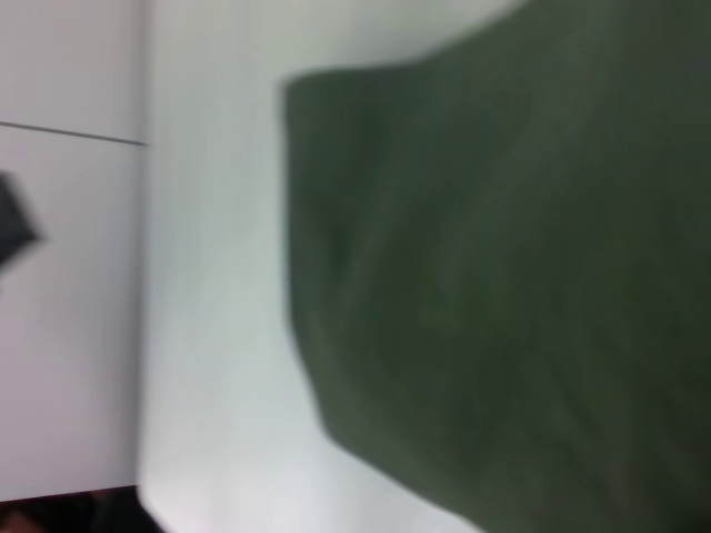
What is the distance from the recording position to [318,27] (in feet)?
1.455

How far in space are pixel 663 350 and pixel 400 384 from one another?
146 millimetres

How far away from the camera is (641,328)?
9.52 inches

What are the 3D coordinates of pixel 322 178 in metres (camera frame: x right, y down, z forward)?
(-0.024, -0.056, 0.418)

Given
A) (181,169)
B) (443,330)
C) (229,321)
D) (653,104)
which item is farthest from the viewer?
(181,169)

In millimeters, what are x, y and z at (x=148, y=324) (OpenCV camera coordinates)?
(-243, 65, 769)

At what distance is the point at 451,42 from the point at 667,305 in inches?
6.68

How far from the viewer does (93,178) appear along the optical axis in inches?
30.14

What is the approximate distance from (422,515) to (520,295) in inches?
5.31

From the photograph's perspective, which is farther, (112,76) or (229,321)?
(112,76)

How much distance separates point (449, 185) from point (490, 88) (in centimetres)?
5.0

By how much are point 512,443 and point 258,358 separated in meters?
0.272

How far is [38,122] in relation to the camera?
730mm

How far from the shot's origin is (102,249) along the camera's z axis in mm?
778

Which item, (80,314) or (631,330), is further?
(80,314)

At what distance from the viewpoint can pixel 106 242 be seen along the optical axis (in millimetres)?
779

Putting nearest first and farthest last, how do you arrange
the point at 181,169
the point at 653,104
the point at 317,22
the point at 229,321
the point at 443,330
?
1. the point at 653,104
2. the point at 443,330
3. the point at 317,22
4. the point at 229,321
5. the point at 181,169

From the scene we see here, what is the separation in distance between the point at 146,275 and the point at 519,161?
58.3 centimetres

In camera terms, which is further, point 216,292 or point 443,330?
point 216,292

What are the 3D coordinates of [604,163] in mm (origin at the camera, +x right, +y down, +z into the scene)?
(93, -40, 260)

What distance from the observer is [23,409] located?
750mm

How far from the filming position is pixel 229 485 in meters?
0.562

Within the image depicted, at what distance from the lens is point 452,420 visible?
12.57 inches
